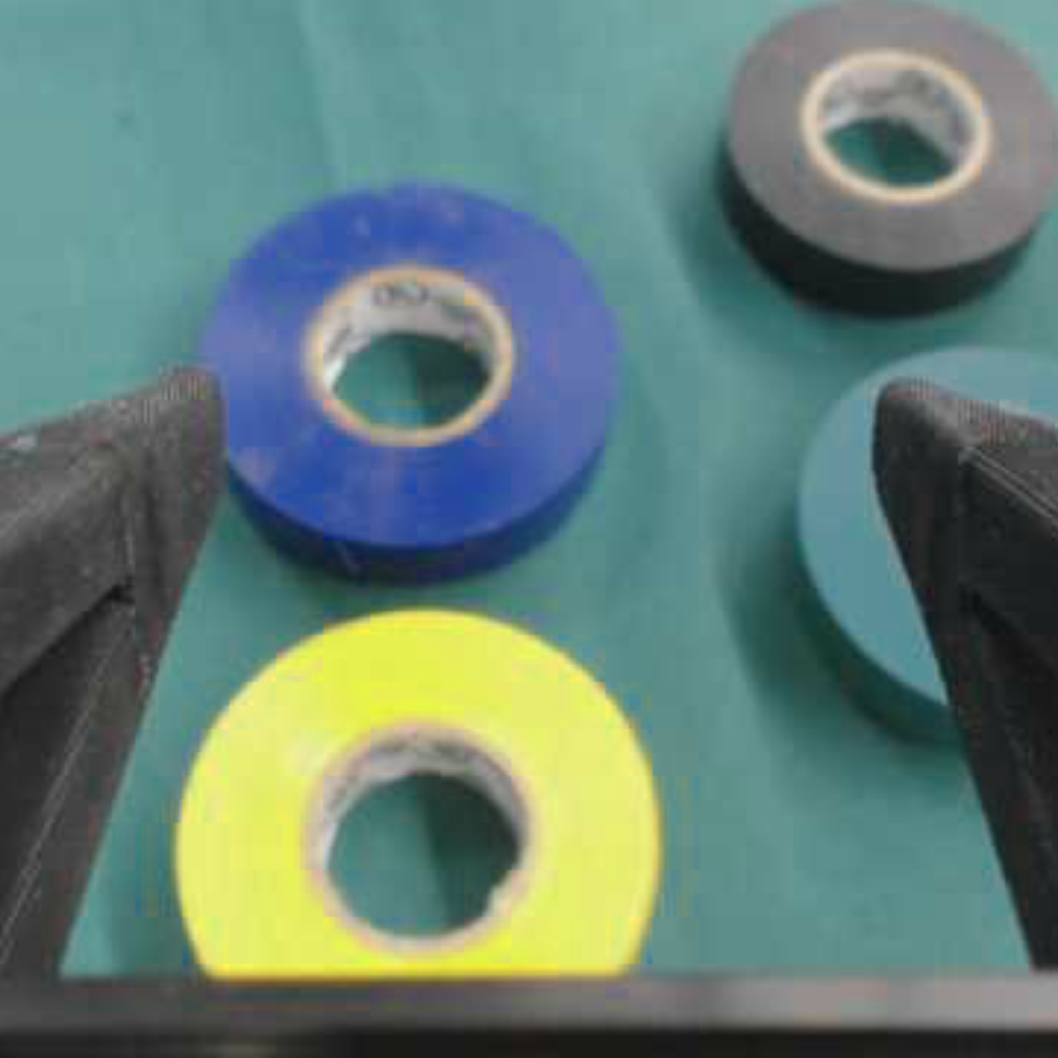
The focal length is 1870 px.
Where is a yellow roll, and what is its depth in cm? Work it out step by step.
Pixel: (386, 697)
Edge pixels: (186, 794), (653, 794)
Size in pixels = 653 - 186 = 467 px
Actual size ≈ 7.4 cm
Distance = focal length · actual size / size in pixels = 1870 · 7.4 / 467 = 29.6 cm
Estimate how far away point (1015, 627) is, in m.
0.137
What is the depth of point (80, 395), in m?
0.349
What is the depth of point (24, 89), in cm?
38.5
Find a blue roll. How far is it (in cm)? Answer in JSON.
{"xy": [360, 498], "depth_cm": 32.2}
